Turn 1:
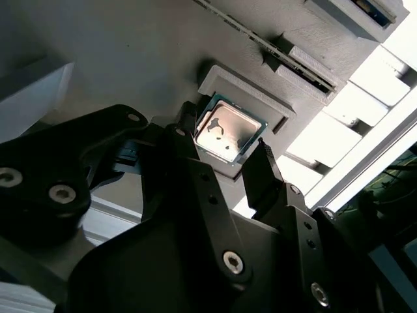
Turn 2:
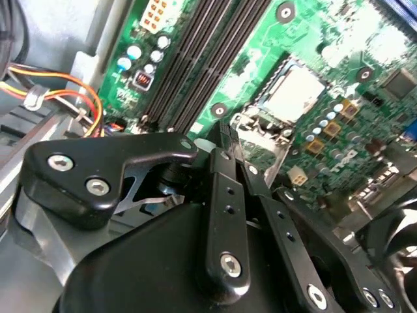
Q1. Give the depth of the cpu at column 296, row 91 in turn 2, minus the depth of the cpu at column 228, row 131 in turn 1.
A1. 2.6 cm

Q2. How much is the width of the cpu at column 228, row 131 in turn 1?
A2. 3.6 cm

